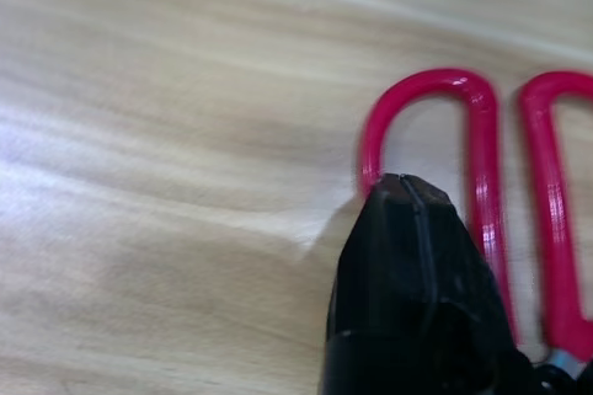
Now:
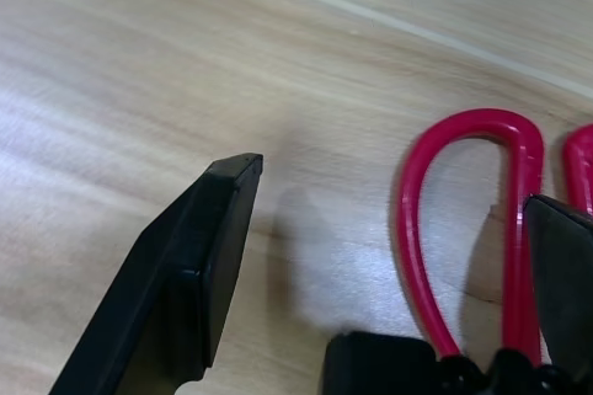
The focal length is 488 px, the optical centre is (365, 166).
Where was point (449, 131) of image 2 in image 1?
[403, 93]
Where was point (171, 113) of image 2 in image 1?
[134, 103]
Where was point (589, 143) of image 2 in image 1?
[541, 92]
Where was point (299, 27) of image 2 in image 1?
[252, 9]
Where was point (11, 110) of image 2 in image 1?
out of view
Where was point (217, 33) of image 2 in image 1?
[173, 23]
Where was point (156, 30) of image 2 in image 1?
[114, 25]
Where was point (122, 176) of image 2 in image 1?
[91, 167]
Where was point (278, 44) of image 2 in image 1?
[233, 28]
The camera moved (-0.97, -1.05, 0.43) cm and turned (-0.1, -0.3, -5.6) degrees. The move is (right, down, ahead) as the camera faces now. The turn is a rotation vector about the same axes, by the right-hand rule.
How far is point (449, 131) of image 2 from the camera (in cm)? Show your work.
Match in image 1: (403, 93)
Lens distortion: small
Without the rotation = (403, 93) rotated by (0.1, 0.3, 5.6) degrees = (413, 96)
Parallax in x = 413 − 449 = -36 px
Pixels from centre = 413 − 365 = 48 px
Depth = (focal length × move right − pixels from centre × move ahead) / parallax = (488 × (-0.97) − 48 × 0.43) / (-36) = (-473.36 − 20.64) / (-36) = -494 / (-36) = 13.7 cm
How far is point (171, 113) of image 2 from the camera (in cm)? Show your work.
Match in image 1: (134, 103)
Lens distortion: small
Without the rotation = (134, 103) rotated by (0.1, 0.3, 5.6) degrees = (144, 80)
Parallax in y = 80 − 113 = -33 px
Pixels from centre = 80 − 166 = -86 px
Depth = (focal length × move down − pixels from centre × move ahead) / parallax = (488 × (-1.05) − (-86) × 0.43) / (-33) = (-512.4 − (-36.98)) / (-33) = -475.42 / (-33) = 14.4 cm
